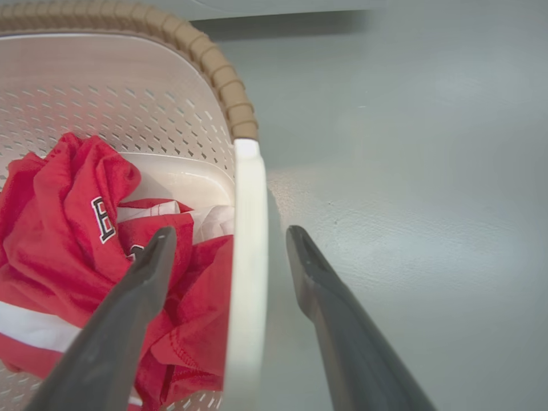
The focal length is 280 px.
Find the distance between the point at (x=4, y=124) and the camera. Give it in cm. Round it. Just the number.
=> 19
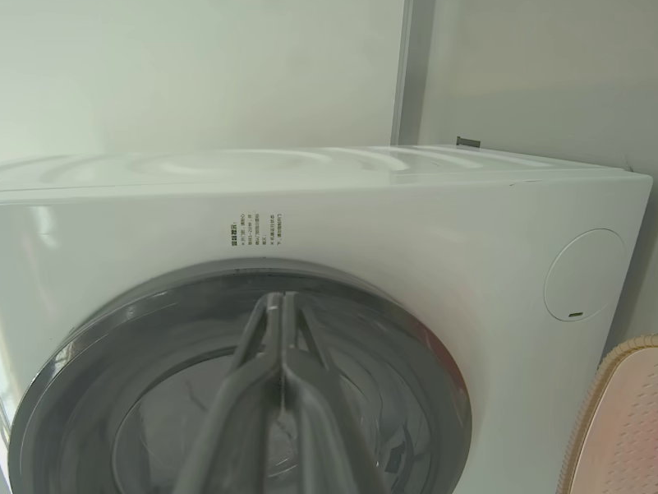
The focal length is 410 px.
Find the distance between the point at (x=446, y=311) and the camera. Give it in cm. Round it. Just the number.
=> 45
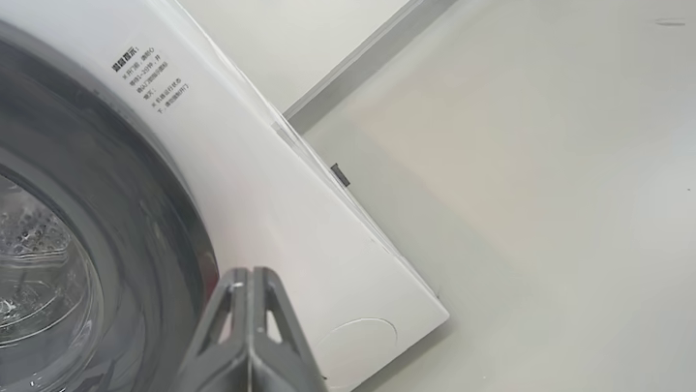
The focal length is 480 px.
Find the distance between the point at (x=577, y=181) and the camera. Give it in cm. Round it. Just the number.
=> 64
